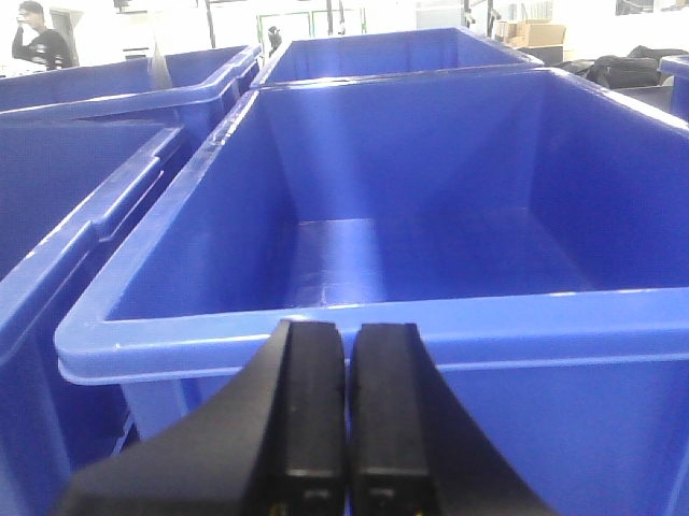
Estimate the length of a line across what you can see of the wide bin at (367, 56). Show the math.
Actual size ≈ 34.8 cm
Opposite edges: (266, 64), (507, 46)
Size in pixels = √((507 - 266)² + (64 - 46)²) = 242 px
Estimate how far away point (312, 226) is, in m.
0.65
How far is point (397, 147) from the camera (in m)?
0.62
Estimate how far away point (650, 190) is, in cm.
39.9
